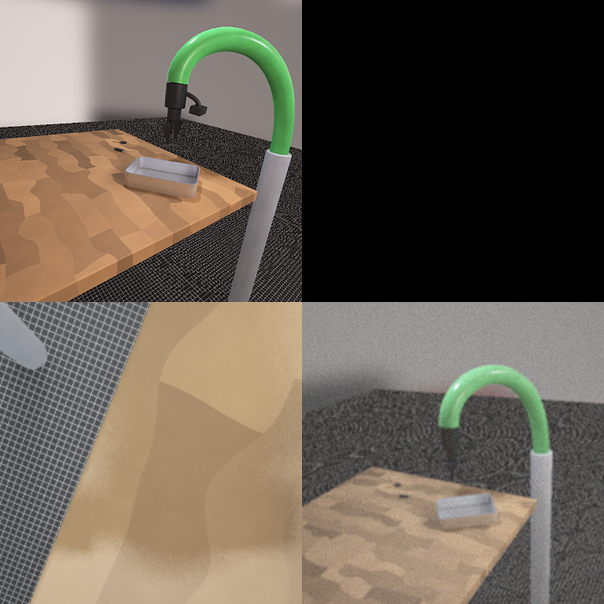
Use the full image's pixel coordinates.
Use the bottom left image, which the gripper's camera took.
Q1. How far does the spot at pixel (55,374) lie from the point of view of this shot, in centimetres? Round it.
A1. 99 centimetres from the camera.

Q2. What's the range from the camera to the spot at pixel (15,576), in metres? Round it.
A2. Estimated at 1.00 metres.

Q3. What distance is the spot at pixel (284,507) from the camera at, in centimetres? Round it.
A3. I'd say 17 centimetres.

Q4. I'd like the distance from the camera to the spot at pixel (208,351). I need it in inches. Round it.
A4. It's 6 inches away.

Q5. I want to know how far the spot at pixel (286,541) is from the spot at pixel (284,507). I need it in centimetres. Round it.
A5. The distance is about 2 centimetres.

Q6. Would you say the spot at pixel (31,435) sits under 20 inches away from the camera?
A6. no

